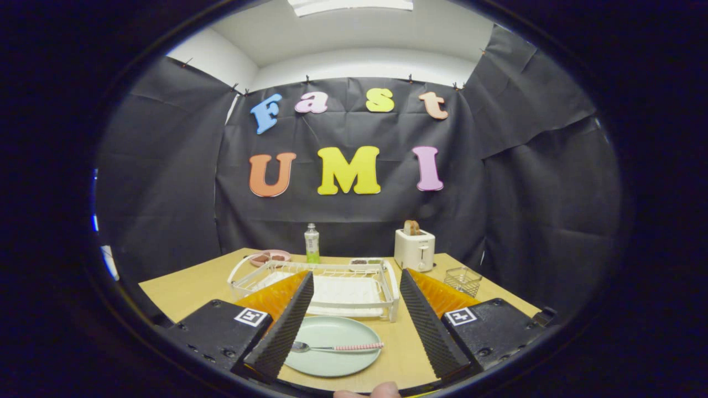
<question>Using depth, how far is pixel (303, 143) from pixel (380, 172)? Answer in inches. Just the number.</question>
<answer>19.4</answer>
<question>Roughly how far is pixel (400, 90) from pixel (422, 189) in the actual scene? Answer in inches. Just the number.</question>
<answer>33.4</answer>
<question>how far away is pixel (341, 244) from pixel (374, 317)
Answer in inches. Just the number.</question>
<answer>24.9</answer>
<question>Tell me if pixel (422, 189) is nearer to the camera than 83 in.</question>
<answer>yes</answer>
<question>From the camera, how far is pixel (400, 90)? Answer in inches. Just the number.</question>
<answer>39.9</answer>
